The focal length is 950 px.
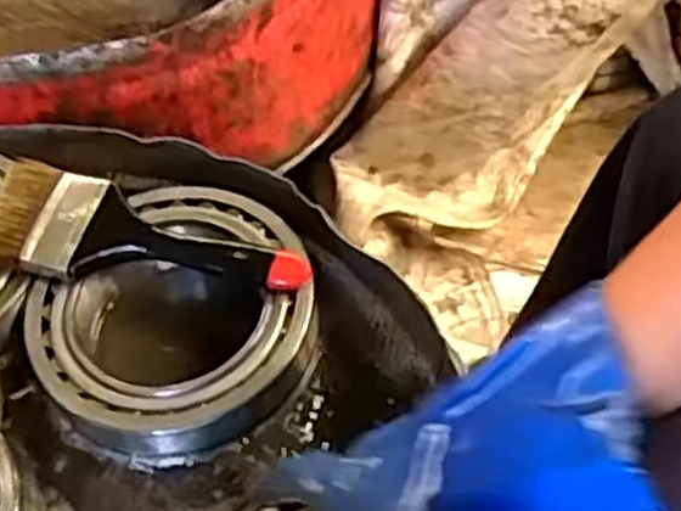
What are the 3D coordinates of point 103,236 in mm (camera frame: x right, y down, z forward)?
(-137, -11, 552)

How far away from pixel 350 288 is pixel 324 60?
293 millimetres

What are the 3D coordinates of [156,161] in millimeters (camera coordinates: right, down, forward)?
(-121, -62, 626)

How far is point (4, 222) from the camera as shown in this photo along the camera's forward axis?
1.833ft

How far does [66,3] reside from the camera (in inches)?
38.90

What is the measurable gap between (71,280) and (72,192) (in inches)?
2.30

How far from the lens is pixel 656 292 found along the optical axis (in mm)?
359

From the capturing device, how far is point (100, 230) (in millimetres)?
555

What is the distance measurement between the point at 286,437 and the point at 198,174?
185 mm

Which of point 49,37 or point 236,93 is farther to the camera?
point 49,37

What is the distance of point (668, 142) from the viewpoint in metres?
0.47

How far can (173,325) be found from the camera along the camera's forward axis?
0.63 meters

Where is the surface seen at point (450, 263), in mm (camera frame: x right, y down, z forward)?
(107, 8, 922)

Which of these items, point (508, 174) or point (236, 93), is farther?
point (508, 174)

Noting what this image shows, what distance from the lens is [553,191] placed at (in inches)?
41.57

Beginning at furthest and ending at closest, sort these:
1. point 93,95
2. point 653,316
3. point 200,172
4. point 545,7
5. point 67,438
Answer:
point 545,7
point 93,95
point 200,172
point 67,438
point 653,316

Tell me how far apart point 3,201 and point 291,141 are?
31.1 centimetres

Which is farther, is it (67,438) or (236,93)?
(236,93)

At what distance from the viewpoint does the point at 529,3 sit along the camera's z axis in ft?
2.70

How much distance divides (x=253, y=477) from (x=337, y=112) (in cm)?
42.9

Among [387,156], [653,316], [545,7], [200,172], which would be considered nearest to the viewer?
[653,316]

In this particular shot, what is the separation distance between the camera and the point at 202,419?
1.665ft

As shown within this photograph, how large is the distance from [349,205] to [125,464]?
0.41m
